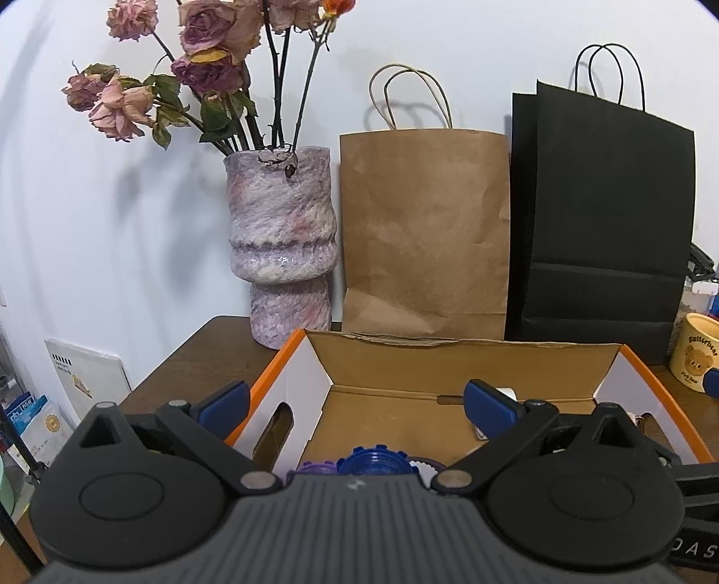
### Straight-line distance, the spot at pixel (558, 236) to the white wall at (90, 225)?
81.5cm

### is the spot at pixel (235, 83) more distant from the lens than the white wall at (90, 225)
Yes or no?
No

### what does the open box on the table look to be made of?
Cardboard

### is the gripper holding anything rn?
No, the gripper is open and isn't holding anything.

### Tell me the distance from the camera to the spot at pixel (558, 236).
31.1cm

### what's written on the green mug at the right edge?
The mug is yellow, not green; it says "Butter" something.

